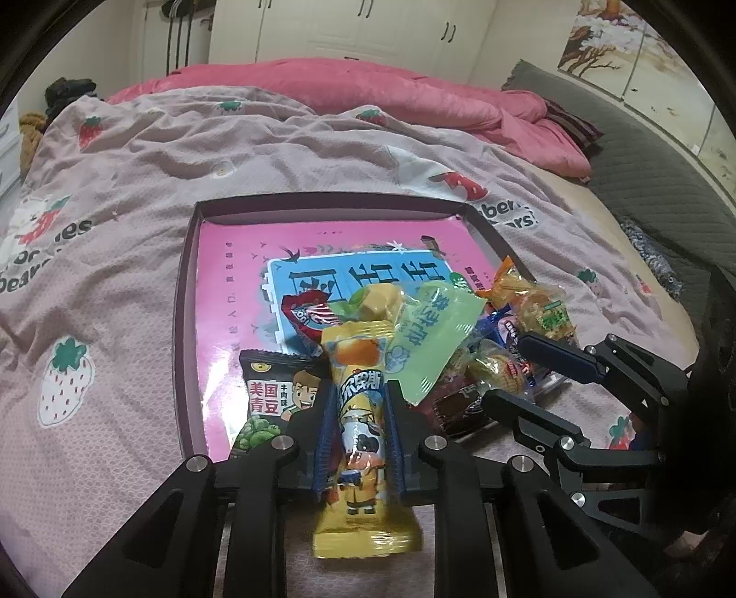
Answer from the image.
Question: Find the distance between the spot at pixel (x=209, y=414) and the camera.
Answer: 13.6 cm.

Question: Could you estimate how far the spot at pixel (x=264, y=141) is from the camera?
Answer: 33.0 cm.

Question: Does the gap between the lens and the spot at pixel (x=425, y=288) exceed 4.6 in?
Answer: Yes.

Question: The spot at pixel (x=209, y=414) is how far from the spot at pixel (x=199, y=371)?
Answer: 2.7 cm.

